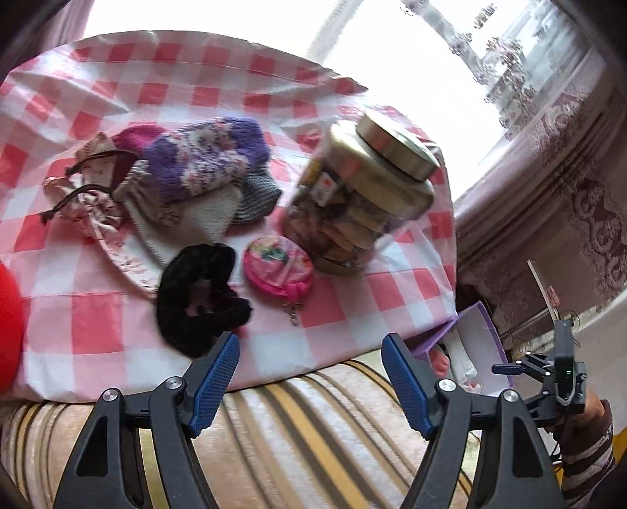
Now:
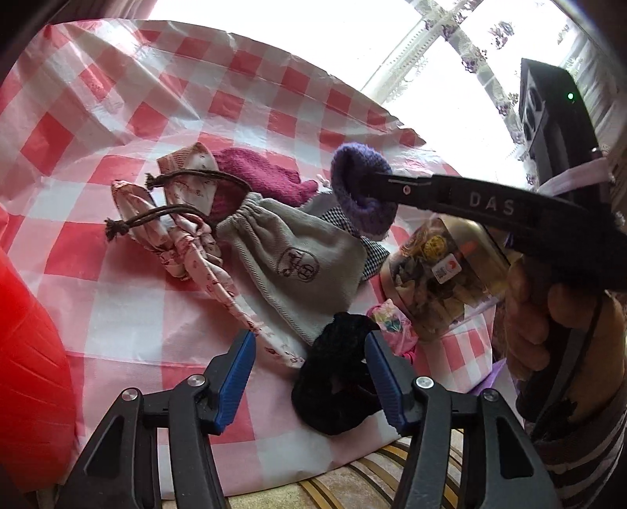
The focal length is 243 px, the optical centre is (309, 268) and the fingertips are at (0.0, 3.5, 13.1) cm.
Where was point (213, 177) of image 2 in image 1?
[109, 156]
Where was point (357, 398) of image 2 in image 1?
[201, 319]
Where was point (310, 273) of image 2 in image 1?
[176, 218]
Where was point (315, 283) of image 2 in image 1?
[184, 226]
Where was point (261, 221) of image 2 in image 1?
[143, 182]
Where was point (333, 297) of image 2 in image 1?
[200, 236]
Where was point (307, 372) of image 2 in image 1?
[160, 298]
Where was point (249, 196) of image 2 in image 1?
[134, 165]
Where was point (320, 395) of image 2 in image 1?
[166, 315]
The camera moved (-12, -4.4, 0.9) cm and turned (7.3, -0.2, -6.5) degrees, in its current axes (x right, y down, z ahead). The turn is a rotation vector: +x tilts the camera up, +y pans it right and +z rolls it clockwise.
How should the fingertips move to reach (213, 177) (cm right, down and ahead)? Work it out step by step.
Match in image 1: (109, 156)
Lens distortion: too large to triangulate
Depth by eye ~ 18.0 cm
Right of the camera ~ -8.0 cm
Down from the camera ~ -7.6 cm
From the fingertips = (right, down, depth) - fingertips = (-8.0, -7.6, 18.0) - (0.0, 3.5, 13.1) = (-8.0, -11.1, 4.9) cm
Would the fingertips close on that exact spot? no
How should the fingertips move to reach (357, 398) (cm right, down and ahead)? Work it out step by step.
Match in image 1: (201, 319)
Lens distortion: too large to triangulate
Depth by eye ~ 15.5 cm
Right of the camera ~ 3.5 cm
Down from the camera ~ 9.4 cm
From the fingertips = (right, down, depth) - fingertips = (3.5, 9.4, 15.5) - (0.0, 3.5, 13.1) = (3.5, 5.9, 2.4) cm
Would the fingertips close on that exact spot? no
